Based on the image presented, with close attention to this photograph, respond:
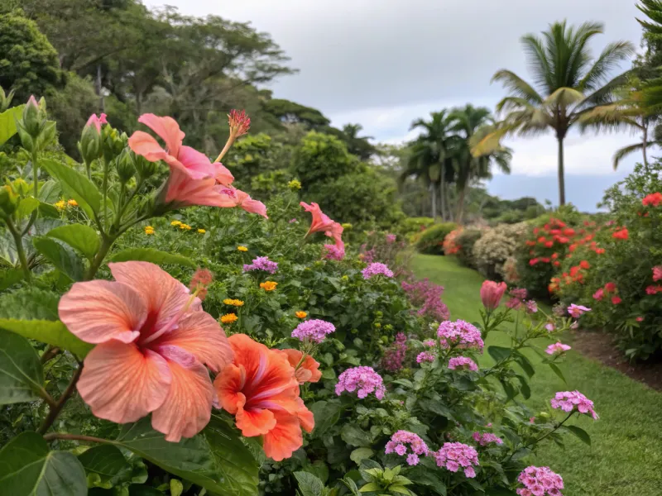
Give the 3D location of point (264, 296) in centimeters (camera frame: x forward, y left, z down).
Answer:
(220, 31, 22)

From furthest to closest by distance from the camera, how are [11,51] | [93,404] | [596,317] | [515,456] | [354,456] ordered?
[11,51] → [596,317] → [515,456] → [354,456] → [93,404]

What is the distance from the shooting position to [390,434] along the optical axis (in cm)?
188

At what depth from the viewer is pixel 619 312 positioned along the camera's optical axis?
19.7 feet

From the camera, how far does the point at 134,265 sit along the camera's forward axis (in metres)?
0.63

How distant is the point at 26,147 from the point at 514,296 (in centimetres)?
234

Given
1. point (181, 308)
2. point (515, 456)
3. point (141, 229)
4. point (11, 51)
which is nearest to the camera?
point (181, 308)

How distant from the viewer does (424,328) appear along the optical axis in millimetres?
3631

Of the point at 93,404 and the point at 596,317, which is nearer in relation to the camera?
the point at 93,404

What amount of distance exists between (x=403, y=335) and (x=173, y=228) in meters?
1.62

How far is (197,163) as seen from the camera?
2.27ft

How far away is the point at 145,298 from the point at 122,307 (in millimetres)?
34

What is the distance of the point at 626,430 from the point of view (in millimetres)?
4336

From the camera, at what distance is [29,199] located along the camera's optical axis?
27.9 inches

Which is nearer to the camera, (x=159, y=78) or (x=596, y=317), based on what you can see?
(x=596, y=317)

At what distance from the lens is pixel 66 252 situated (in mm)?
681

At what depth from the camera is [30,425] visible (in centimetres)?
89

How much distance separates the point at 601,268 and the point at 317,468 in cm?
585

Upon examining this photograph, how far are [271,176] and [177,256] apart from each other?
7.62 m

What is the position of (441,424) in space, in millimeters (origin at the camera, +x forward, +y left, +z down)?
(2223, -511, 818)

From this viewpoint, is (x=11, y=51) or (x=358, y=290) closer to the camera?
(x=358, y=290)

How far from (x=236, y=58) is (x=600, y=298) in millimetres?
26126

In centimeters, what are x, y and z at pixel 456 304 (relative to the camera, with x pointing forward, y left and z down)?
(895, -234, 106)
